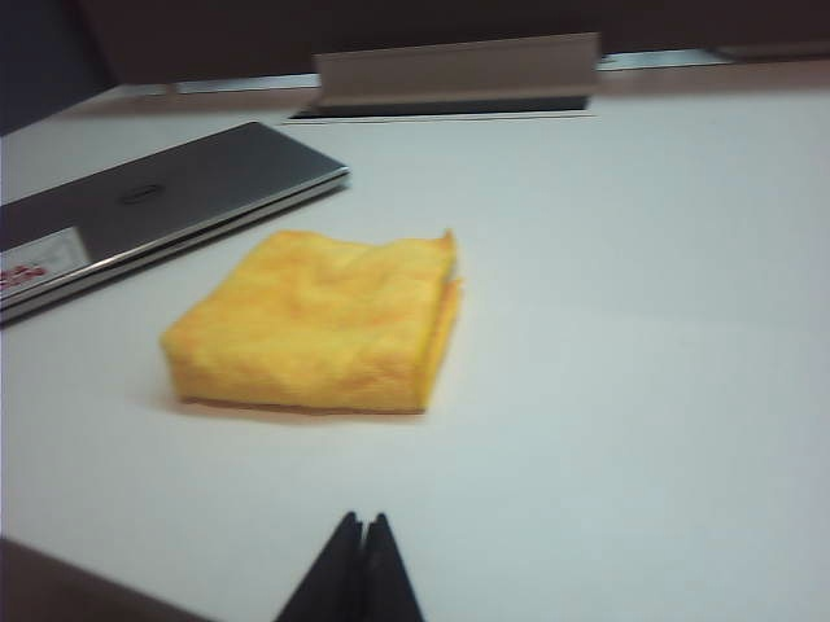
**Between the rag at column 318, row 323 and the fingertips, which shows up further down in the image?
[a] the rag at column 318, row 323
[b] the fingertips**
b

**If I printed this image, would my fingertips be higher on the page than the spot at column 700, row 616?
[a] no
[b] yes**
b

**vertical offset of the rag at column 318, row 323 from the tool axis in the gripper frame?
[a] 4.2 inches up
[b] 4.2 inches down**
b

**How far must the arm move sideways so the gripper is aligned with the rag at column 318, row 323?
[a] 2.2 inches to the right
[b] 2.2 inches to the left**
b

